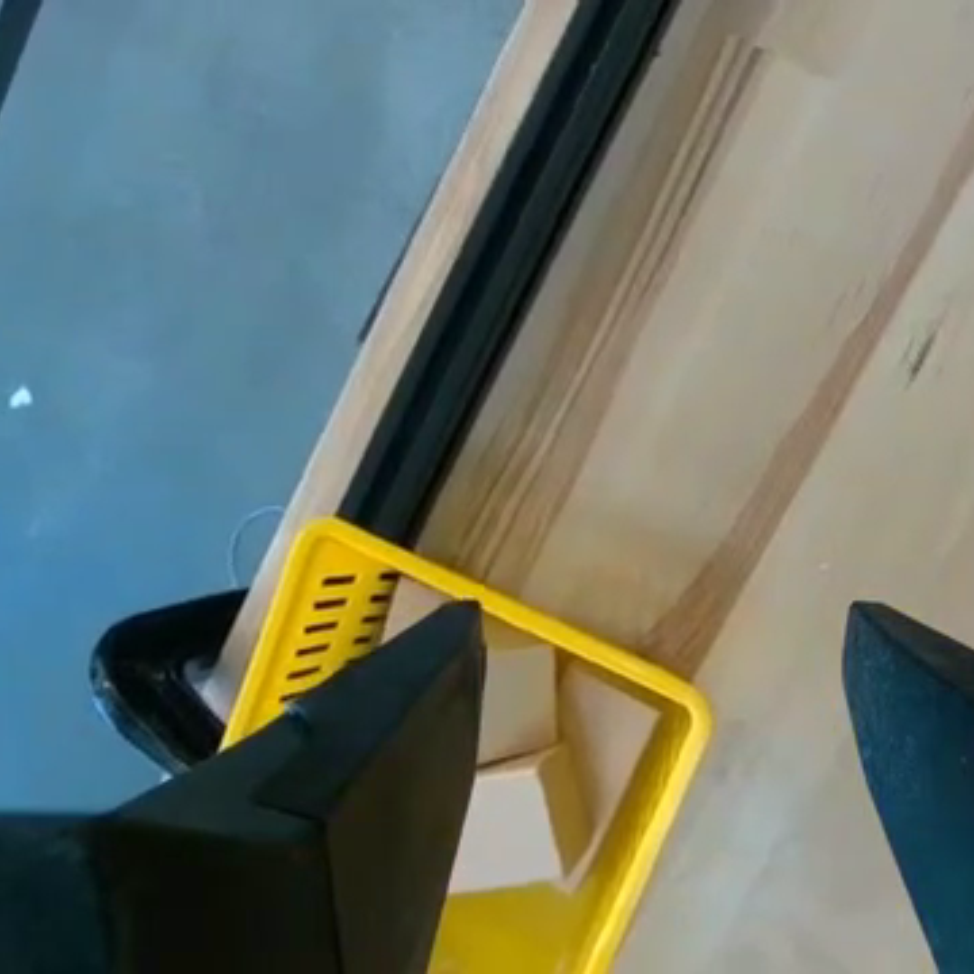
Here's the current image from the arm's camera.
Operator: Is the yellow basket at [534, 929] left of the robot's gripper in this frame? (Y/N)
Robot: Y
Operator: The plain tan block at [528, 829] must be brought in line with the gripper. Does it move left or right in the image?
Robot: right
